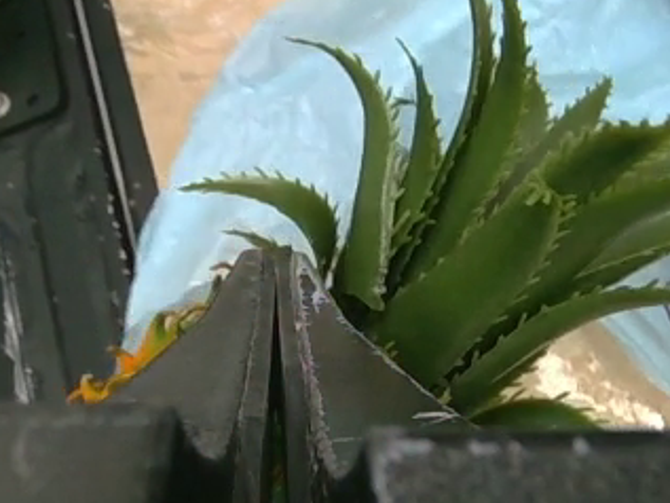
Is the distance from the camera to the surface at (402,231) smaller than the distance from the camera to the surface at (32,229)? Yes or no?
Yes

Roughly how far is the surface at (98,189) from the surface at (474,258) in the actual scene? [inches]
11.5

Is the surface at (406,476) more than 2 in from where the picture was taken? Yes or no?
No

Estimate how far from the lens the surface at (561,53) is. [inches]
9.3

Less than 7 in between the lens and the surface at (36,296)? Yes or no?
No

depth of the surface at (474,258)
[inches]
5.7

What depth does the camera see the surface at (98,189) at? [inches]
15.8

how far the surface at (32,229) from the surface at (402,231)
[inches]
11.6

